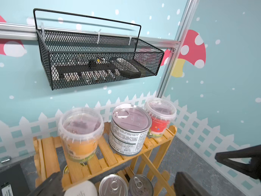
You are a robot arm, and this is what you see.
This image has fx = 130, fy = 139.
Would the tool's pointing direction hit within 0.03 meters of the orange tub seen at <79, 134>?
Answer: no
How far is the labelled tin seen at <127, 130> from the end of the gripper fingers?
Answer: roughly 0.11 meters
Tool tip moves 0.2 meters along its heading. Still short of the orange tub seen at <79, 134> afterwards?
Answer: no
